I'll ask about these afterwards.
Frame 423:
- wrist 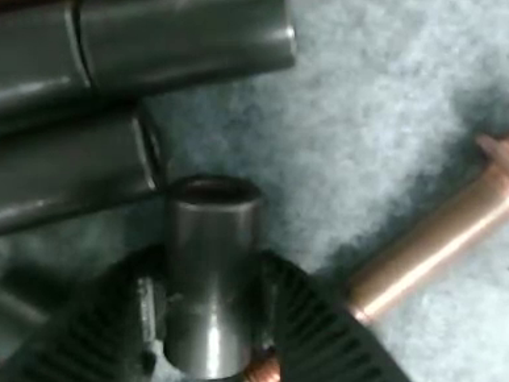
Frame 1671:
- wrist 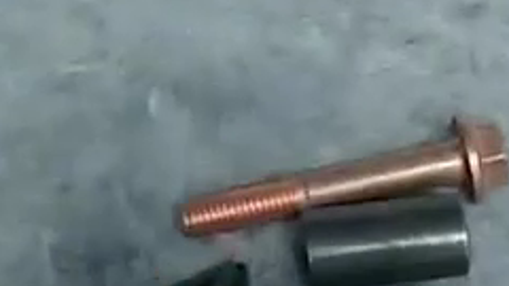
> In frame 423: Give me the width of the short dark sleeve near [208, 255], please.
1.7 cm
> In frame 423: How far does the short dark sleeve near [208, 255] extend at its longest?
3.6 cm
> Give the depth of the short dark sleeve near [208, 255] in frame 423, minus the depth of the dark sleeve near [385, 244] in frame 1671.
-9.4 cm
